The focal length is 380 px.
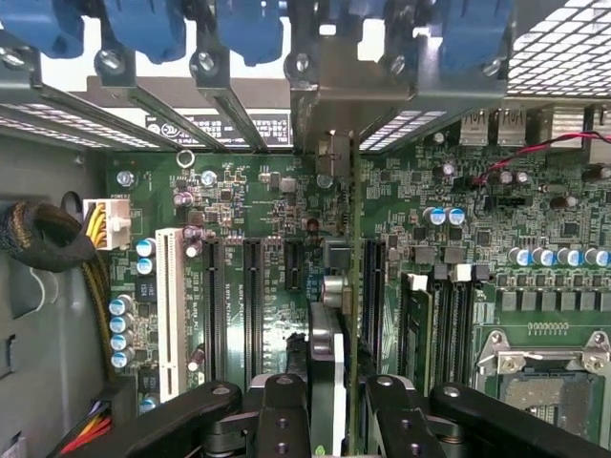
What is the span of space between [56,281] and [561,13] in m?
0.187

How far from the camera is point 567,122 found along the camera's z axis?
0.161 metres

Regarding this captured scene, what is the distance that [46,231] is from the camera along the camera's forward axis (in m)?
0.138

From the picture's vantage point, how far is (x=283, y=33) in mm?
73

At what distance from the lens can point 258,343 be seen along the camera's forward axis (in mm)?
195

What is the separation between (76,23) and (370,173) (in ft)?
0.464

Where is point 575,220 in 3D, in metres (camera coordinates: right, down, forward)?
(0.141, -0.007, 0.194)

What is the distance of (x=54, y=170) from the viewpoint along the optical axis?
0.158m

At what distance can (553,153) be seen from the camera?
0.177 m

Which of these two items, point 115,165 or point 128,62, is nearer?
point 128,62

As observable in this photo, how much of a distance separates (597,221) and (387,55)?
0.587 feet

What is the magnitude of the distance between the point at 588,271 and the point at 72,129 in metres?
0.246

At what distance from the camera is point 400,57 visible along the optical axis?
8.0 cm

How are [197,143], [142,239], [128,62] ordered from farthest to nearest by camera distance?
[142,239]
[197,143]
[128,62]

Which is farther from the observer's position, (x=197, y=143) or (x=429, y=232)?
(x=429, y=232)

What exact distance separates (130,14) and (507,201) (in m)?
0.176

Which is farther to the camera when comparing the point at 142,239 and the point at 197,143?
the point at 142,239

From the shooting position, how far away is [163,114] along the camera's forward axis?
0.363 feet

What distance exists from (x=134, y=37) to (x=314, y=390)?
10.6cm

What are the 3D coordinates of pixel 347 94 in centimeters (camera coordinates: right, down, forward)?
(1.0, -3.2, 8.7)

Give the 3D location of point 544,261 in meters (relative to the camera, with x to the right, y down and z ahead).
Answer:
(0.121, 0.014, 0.187)

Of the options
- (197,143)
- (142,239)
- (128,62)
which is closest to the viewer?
(128,62)

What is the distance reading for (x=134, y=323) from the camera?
0.191m
